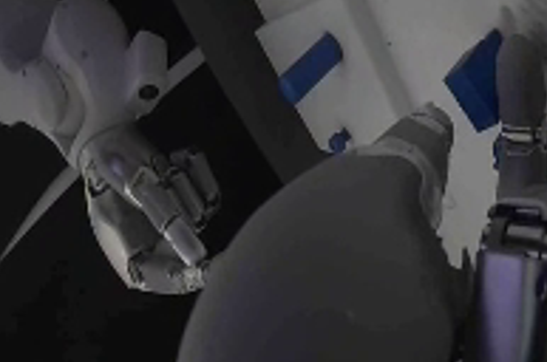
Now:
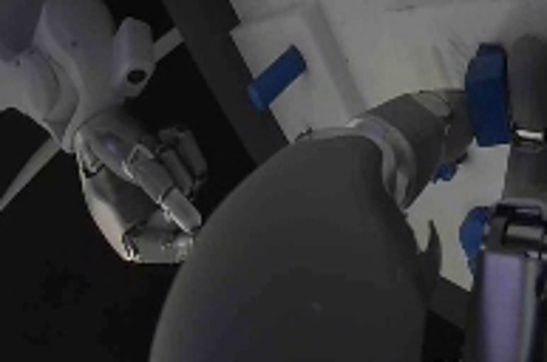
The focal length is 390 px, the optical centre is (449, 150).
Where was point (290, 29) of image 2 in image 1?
[325, 15]
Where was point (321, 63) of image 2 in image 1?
[361, 48]
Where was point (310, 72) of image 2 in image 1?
[347, 60]
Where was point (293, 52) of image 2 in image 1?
[328, 40]
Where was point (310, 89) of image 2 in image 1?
[346, 80]
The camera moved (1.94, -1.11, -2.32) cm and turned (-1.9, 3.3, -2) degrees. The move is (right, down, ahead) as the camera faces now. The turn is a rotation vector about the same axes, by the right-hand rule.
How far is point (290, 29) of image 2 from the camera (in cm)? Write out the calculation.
Same point in image 1: (325, 15)
Lens distortion: too large to triangulate
Depth by eye ≈ 22.9 cm
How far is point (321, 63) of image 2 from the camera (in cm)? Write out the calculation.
Same point in image 1: (361, 48)
Lens distortion: too large to triangulate
Depth by eye ≈ 22.8 cm
